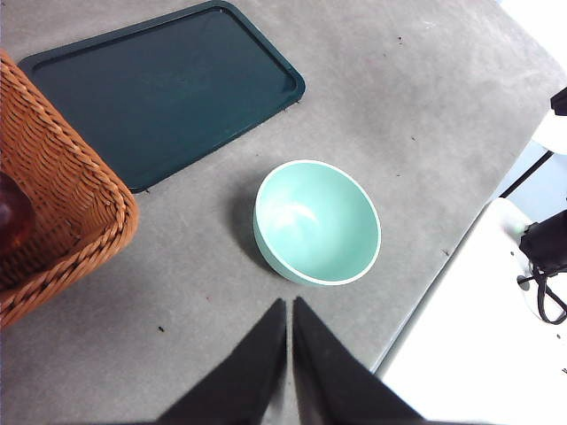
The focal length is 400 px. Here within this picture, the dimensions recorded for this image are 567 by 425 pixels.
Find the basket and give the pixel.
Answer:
[62,203]

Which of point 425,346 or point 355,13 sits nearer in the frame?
point 425,346

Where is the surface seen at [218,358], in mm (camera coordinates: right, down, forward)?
(-57, 115, 320)

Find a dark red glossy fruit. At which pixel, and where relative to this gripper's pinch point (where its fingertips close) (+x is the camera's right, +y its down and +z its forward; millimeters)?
(10, 218), offset (-176, -26, 129)

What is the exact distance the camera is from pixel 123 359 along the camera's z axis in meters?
0.29

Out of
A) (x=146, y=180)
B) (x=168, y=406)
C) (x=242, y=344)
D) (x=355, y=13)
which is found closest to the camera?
(x=242, y=344)

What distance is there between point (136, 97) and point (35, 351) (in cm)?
24.0

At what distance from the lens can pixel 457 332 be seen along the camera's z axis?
41.9 cm

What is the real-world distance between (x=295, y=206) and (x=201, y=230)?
0.10 metres

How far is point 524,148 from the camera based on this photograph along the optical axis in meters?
0.62

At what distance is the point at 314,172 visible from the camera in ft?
1.27

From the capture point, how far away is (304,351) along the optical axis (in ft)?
0.30

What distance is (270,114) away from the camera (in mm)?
451

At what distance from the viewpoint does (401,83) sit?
0.58 m

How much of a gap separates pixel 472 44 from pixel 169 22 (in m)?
0.52

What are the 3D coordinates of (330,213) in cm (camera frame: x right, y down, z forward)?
(4.2, 0.1, 41.0)

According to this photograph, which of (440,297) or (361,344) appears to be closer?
(361,344)

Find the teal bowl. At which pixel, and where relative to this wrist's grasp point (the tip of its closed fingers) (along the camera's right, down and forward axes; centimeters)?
(315, 221), offset (2.5, -2.1, 29.0)

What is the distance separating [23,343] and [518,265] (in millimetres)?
515

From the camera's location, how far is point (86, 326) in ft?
0.97
